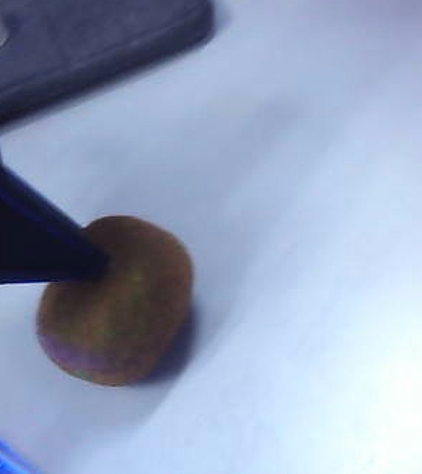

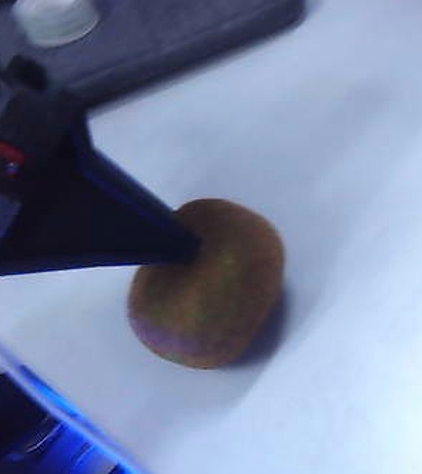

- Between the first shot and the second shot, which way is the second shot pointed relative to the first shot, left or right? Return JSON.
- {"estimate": "left"}
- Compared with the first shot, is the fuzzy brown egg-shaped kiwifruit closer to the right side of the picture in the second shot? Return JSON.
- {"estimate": "yes"}
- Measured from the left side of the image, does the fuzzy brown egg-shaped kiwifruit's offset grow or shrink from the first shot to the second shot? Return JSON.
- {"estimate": "grow"}
